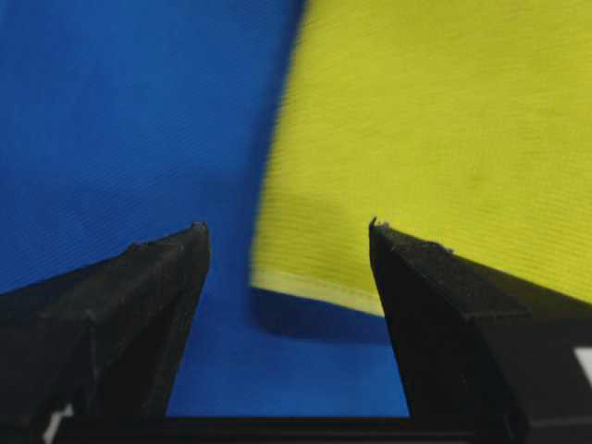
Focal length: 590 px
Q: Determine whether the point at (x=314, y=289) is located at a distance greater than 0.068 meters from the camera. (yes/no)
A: Yes
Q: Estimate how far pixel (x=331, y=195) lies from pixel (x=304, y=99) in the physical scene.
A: The actual distance between pixel (x=304, y=99) and pixel (x=331, y=195) is close to 0.03 meters.
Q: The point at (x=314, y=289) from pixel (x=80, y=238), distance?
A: The distance from the point at (x=314, y=289) to pixel (x=80, y=238) is 0.07 meters.
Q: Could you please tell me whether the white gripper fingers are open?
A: The fingers are black, and they're open.
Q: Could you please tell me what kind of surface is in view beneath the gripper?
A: It appears to be a plain, deep blue surface.
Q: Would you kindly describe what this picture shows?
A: Two dark gripper fingers are held apart in front of a flat yellow item, possibly a cloth, that lies on a blue background.
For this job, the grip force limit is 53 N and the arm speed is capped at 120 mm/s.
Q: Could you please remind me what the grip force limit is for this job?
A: The grip force limit for this job is 53 N.
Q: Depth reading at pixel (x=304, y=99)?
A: Looking through the camera, pixel (x=304, y=99) is about 0.18 meters away.
